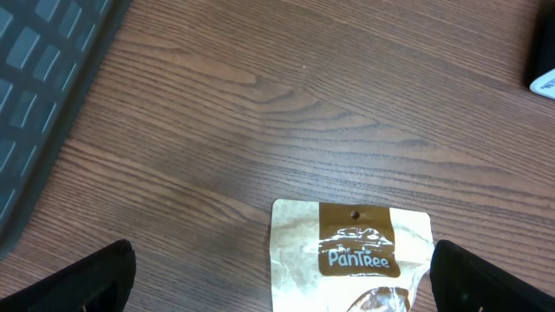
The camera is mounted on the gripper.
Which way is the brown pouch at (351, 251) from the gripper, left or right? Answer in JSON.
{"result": "right"}
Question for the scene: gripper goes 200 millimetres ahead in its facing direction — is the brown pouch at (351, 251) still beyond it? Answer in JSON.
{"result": false}
